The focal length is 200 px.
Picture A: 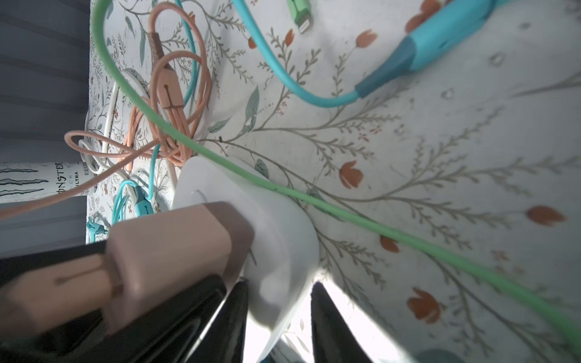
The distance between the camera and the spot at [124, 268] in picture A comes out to 6 cm.
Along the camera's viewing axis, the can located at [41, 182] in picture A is 31 cm out.
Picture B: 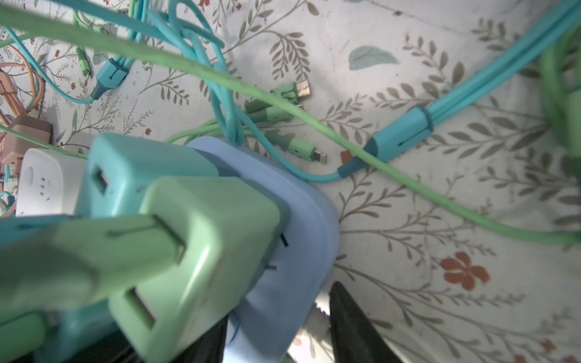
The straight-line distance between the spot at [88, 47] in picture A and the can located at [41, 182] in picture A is 25 cm.
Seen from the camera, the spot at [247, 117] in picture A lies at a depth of 13 cm.
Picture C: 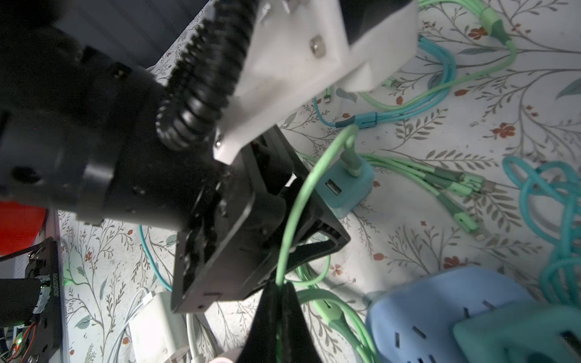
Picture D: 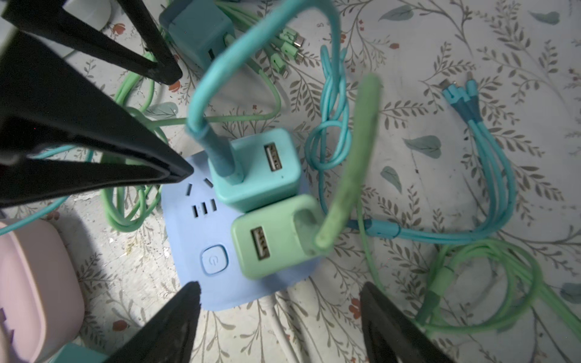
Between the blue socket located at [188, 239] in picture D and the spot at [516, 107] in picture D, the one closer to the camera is the blue socket located at [188, 239] in picture D.
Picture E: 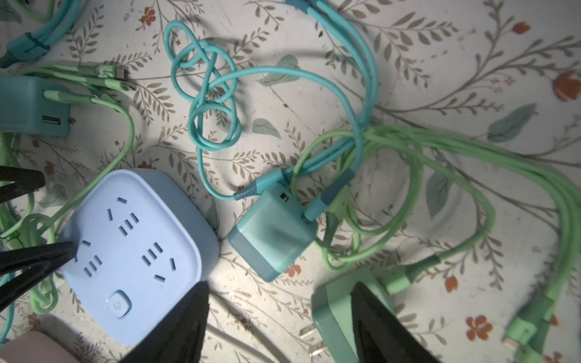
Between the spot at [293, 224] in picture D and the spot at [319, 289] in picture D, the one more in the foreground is the spot at [293, 224] in picture D.
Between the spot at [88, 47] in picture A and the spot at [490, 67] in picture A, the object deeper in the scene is the spot at [88, 47] in picture A.
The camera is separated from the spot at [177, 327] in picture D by 7 cm.
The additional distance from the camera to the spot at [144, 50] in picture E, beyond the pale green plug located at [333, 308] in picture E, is 4 cm.
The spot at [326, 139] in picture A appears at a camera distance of 10 cm.
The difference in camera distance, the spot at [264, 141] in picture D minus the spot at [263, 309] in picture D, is -6 cm.
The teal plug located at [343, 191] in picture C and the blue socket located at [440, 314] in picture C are 9 cm apart.
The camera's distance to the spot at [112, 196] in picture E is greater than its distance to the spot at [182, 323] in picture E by 7 cm.
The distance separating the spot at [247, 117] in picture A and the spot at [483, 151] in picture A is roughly 11 cm.
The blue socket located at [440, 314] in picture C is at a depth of 12 cm.
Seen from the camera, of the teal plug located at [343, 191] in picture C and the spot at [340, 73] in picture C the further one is the teal plug located at [343, 191] in picture C.
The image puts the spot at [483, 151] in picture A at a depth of 7 cm.
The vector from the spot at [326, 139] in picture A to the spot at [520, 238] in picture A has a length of 7 cm.
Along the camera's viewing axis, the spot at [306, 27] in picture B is 12 cm out.
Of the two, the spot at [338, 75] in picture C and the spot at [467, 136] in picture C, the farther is the spot at [467, 136] in picture C.
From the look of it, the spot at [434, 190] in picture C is 17 cm from the camera.
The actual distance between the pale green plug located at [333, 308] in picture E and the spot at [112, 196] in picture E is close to 16 cm.
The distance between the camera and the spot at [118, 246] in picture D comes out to 16 cm.
